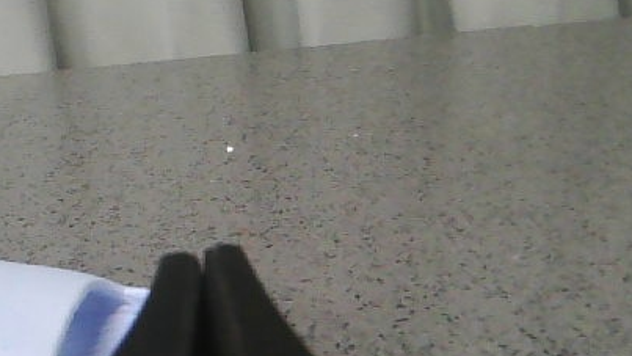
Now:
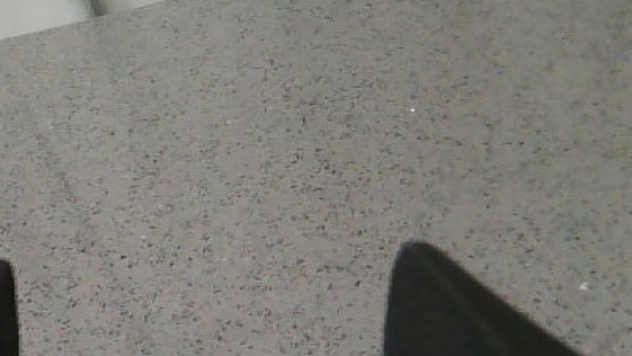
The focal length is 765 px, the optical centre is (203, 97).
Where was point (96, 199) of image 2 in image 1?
[8, 180]
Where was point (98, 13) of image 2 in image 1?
[61, 67]
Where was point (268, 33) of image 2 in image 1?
[224, 85]
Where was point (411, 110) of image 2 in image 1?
[353, 135]
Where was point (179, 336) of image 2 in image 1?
hidden
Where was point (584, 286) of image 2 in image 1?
[514, 256]
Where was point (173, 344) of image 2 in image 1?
hidden
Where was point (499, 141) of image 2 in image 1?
[439, 158]
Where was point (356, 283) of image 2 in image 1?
[267, 246]
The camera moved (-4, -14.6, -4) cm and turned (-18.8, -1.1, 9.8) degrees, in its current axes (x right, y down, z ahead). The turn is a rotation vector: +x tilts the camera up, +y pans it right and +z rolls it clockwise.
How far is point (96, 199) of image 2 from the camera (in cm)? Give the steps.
In image 1: (8, 180)
Lens distortion: small
Corrected for the turn = (8, 180) rotated by (18.8, 1.1, -9.8) degrees = (17, -41)
Shift in y = -41 - 199 = -240 px
Pixels from centre = -41 - 97 = -138 px
Depth = (focal length · move down - pixels from centre · move ahead) / shift = (765 · (-14.6) - (-138) · (-4)) / (-240) = (-11169 - 552) / (-240) = -11721 / (-240) = 48.8 cm
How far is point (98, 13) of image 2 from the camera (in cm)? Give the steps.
In image 1: (61, 67)
Lens distortion: small
Corrected for the turn = (61, 67) rotated by (18.8, 1.1, -9.8) degrees = (42, -169)
Shift in y = -169 - 13 = -182 px
Pixels from centre = -169 - 97 = -266 px
Depth = (focal length · move down - pixels from centre · move ahead) / shift = (765 · (-14.6) - (-266) · (-4)) / (-182) = (-11169 - 1064) / (-182) = -12233 / (-182) = 67.2 cm
